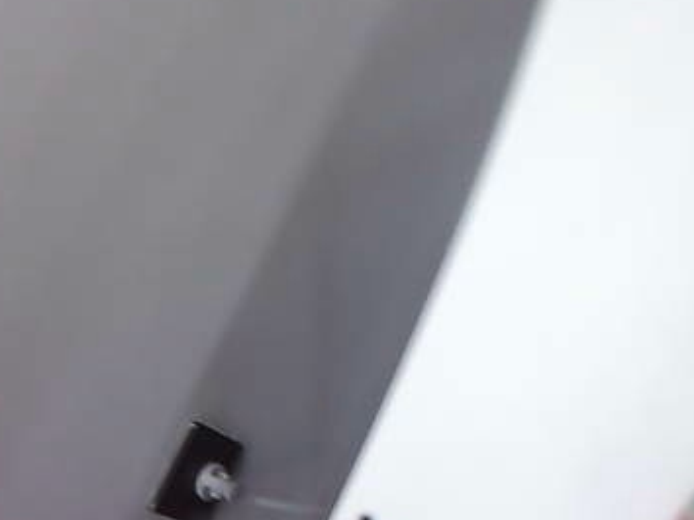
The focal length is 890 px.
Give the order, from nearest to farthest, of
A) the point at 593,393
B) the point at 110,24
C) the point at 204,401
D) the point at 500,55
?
1. the point at 593,393
2. the point at 110,24
3. the point at 204,401
4. the point at 500,55

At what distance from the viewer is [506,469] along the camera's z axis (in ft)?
1.375

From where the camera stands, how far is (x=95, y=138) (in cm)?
65.3

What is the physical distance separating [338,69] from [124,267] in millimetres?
287

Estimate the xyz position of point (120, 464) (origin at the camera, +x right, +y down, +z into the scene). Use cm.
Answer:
(-18.5, 16.6, 75.2)

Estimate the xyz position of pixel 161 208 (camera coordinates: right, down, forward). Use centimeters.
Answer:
(-15.0, -4.2, 72.2)

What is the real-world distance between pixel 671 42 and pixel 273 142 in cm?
40.7

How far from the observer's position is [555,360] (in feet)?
1.411

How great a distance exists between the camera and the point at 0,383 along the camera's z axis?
2.097 ft

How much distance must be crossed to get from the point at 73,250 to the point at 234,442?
280mm

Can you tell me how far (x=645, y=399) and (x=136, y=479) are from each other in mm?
497

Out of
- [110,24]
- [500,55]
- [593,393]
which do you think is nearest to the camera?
[593,393]

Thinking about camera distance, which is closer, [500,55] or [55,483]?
[55,483]

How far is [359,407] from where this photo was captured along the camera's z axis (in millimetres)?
1006

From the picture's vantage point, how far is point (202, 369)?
2.629 ft

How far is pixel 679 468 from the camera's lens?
38.4 centimetres

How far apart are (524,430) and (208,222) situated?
16.32 inches

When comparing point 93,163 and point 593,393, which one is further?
point 93,163

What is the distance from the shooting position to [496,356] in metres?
0.446

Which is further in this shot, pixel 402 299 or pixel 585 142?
pixel 402 299

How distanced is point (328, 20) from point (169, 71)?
0.619 ft

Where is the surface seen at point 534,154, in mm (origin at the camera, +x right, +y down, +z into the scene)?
(104, -59, 488)

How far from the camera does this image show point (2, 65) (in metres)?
0.584
